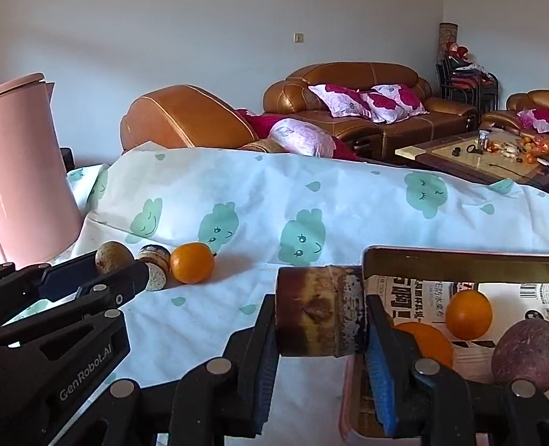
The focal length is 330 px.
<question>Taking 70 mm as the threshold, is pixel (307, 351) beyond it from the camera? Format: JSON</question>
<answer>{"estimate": true}</answer>
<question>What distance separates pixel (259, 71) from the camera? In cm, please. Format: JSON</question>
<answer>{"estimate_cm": 250.2}</answer>
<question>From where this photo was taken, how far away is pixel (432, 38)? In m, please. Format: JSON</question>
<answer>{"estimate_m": 3.470}</answer>
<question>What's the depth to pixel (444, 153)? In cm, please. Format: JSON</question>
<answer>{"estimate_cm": 152.4}</answer>
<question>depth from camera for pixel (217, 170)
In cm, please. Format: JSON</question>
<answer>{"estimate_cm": 37.3}</answer>
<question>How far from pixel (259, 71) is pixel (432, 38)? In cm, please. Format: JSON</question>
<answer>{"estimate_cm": 269.0}</answer>
